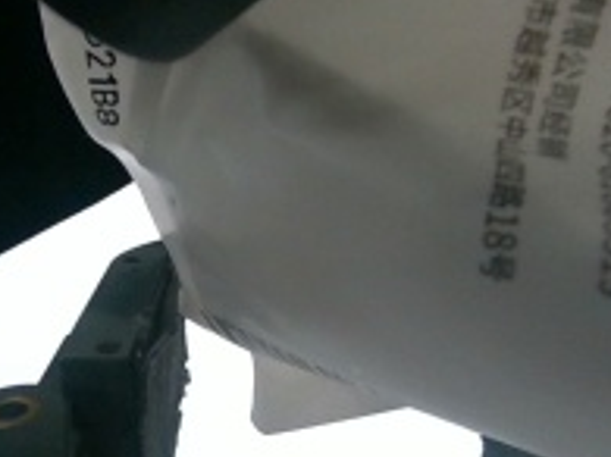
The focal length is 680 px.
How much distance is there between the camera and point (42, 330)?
0.344 meters

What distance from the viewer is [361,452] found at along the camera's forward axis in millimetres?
242

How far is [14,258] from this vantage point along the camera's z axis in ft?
1.412

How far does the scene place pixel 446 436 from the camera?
24.5 centimetres

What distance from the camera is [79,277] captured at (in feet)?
1.292

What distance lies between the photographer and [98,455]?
0.074 meters
